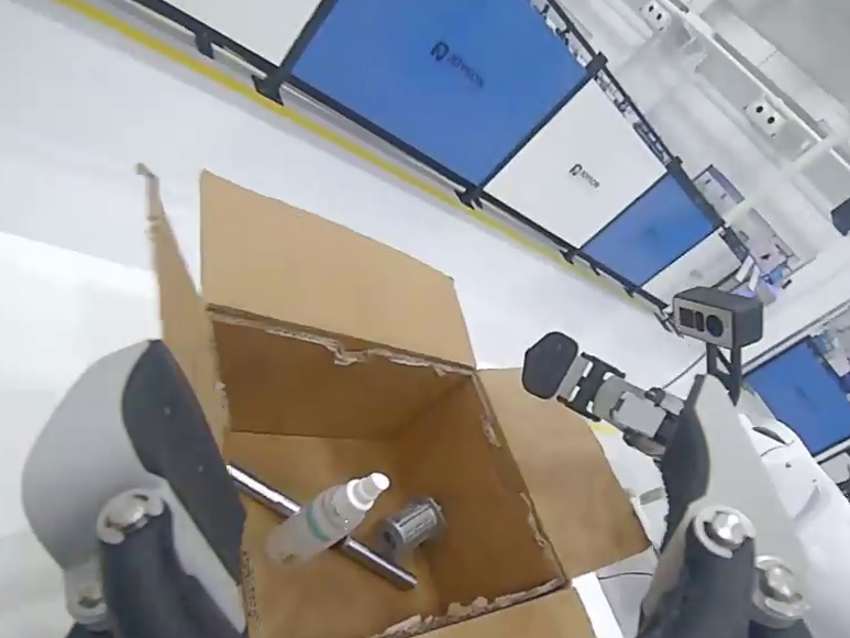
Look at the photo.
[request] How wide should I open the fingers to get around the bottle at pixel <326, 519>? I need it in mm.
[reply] For the bottle at pixel <326, 519>, the width is 45 millimeters.
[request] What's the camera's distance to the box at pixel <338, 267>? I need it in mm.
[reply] Looking through the camera, the box at pixel <338, 267> is about 477 millimeters away.
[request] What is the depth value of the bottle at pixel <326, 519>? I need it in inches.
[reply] The bottle at pixel <326, 519> appears at a camera distance of 16.2 inches.
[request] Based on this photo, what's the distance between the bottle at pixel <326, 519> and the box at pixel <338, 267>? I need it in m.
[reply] A string stretched from the bottle at pixel <326, 519> to the box at pixel <338, 267> would measure 0.220 meters.
